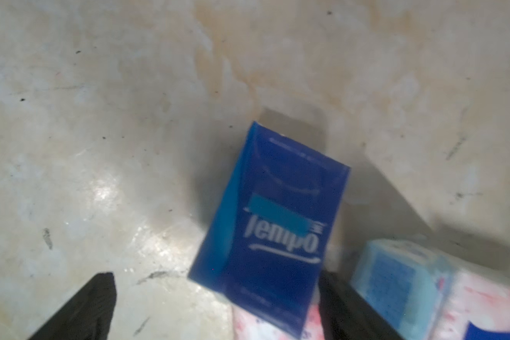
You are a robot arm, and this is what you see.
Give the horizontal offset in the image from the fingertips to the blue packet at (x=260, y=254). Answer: Roughly 1.6cm to the right for the blue packet at (x=260, y=254).
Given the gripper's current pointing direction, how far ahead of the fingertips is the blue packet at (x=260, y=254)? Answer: Around 1.5cm to go.
